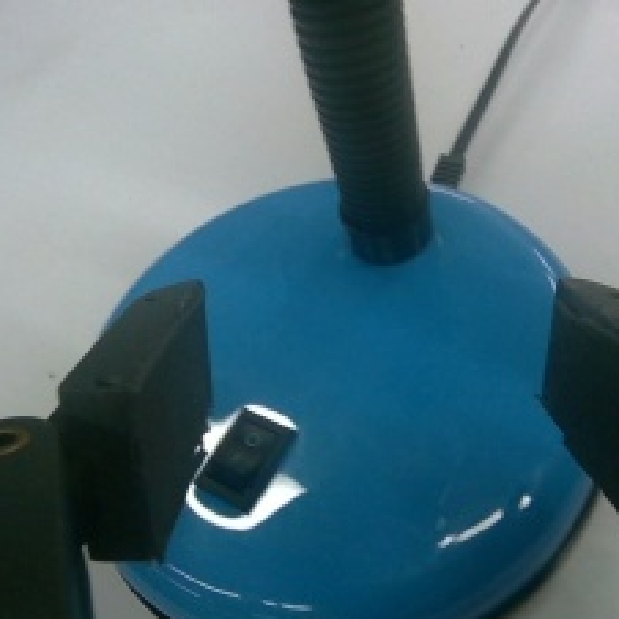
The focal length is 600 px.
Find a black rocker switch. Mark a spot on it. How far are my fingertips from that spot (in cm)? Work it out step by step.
Where the fingertips would meet: at (382, 374), depth ≈ 11.2 cm
Black rocker switch: at (245, 456), depth ≈ 13.3 cm
Forward = object depth - fingertip depth = 13.3 - 11.2 = 2.1 cm
Right of the fingertips ≈ -2.9 cm
Down from the fingertips ≈ 2.0 cm
Straight-line distance = √(forward² + right² + down²) = √(2.1² + (-2.9)² + 2.0²) = 4.1 cm
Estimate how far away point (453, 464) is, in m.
0.126
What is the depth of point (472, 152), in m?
0.219
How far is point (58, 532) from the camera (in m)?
0.057
